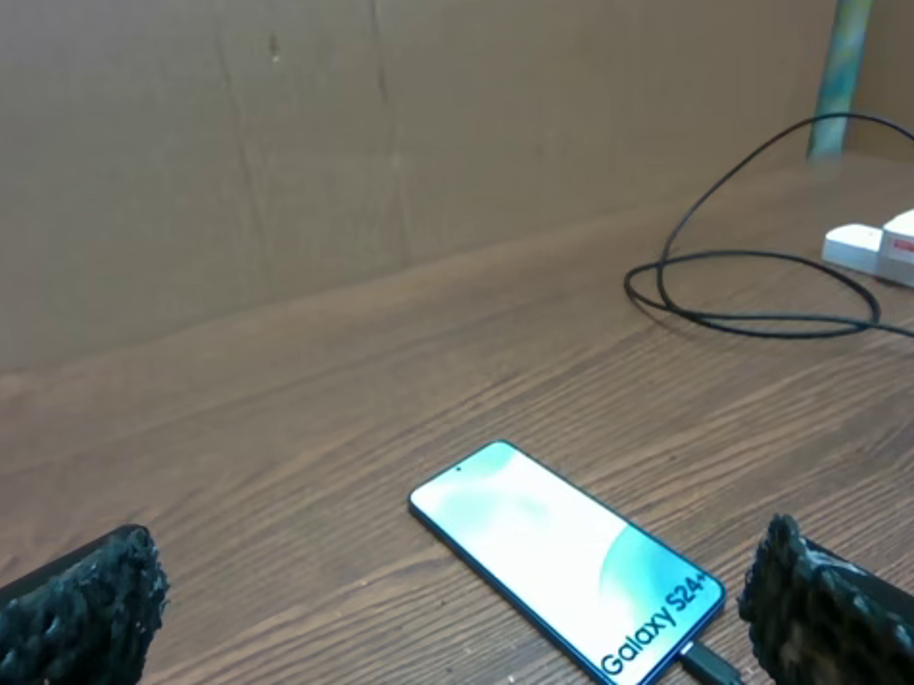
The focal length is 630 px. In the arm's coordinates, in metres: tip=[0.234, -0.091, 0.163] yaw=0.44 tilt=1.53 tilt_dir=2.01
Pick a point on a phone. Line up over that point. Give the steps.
Phone: pixel (621, 599)
Going straight down, the gripper lands: below the image
Gap right in the image ≈ 0.061 m
Gap up in the image ≈ 0.124 m
Image right, in the arm's axes = (cos(yaw), sin(yaw)) = (cos(0.44), sin(0.44)) = (0.905, 0.426)
Image up, in the arm's axes = (-sin(yaw), cos(yaw)) = (-0.426, 0.905)
Move = gap right × image right + gap up × image up = 0.061 × (0.905, 0.426) + 0.124 × (-0.426, 0.905) = (0.002, 0.138) m
New position = tip + move = (0.234, -0.091) + (0.002, 0.138) = (0.236, 0.047) m
Length of the move = √(0.002² + 0.138²) = 0.138 m
Lined up already (within 0.02 m)? 0.138 ≥ 0.02, so no
